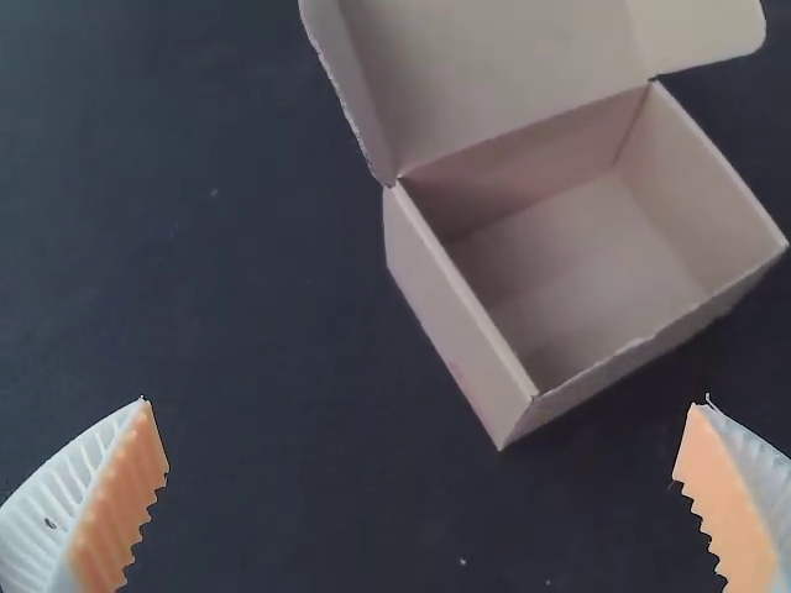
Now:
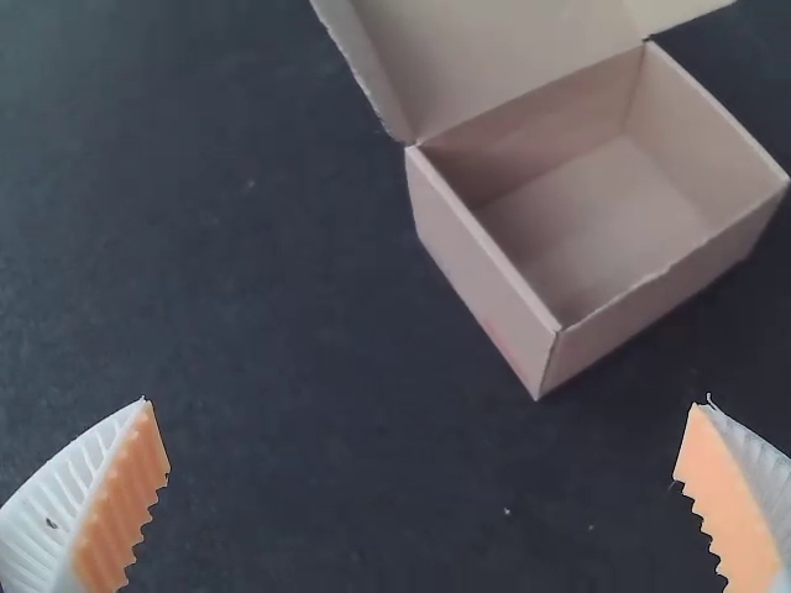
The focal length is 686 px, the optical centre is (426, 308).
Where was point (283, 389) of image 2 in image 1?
[237, 419]
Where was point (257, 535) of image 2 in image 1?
[204, 568]
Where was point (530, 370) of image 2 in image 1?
[498, 424]
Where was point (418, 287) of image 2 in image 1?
[385, 320]
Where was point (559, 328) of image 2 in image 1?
[536, 392]
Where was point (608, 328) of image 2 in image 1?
[584, 388]
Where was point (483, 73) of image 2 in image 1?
[477, 102]
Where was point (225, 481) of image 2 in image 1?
[173, 509]
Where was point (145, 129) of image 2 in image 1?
[113, 121]
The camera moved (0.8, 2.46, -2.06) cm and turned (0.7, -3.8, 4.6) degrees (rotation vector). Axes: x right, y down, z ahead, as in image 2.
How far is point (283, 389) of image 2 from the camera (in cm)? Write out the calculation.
Match in image 1: (237, 419)
Lens distortion: too large to triangulate
Depth ≈ 37.5 cm
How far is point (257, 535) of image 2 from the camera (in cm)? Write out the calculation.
Match in image 1: (204, 568)
Lens distortion: too large to triangulate
Depth ≈ 33.9 cm
